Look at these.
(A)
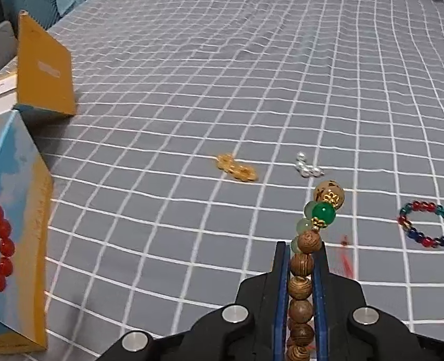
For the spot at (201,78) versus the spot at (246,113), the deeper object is the spot at (201,78).
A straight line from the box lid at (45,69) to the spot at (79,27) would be six hundred seventy millimetres long.
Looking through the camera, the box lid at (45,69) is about three hundred ninety-nine millimetres away.
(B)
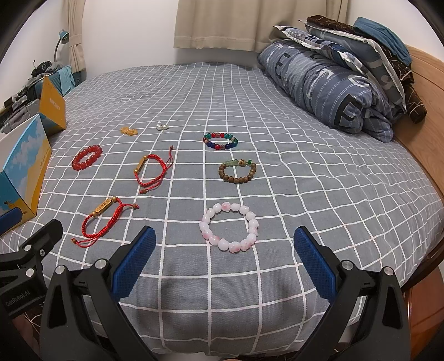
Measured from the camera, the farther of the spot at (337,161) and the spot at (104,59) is the spot at (104,59).
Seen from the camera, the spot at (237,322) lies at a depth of one hundred sixteen millimetres.
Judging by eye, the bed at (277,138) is three hundred sixty-two millimetres from the camera.
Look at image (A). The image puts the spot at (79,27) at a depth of nine hundred twenty-two millimetres.
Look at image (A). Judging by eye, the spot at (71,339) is two hundred fifty-one millimetres from the camera.
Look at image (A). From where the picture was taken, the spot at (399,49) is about six hundred three millimetres away.
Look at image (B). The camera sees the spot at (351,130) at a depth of four hundred fifty-nine millimetres.
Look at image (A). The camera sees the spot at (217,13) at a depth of eight hundred thirty-six millimetres.
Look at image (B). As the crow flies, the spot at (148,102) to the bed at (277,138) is four hundred seventy-nine millimetres.
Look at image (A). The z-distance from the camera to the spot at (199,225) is three hundred twenty-one millimetres.
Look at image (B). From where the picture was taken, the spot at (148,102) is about five hundred thirty-five millimetres away.
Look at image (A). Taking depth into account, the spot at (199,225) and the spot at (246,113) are two hundred nine millimetres apart.
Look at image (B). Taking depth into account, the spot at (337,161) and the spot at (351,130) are two hundred seventy millimetres apart.
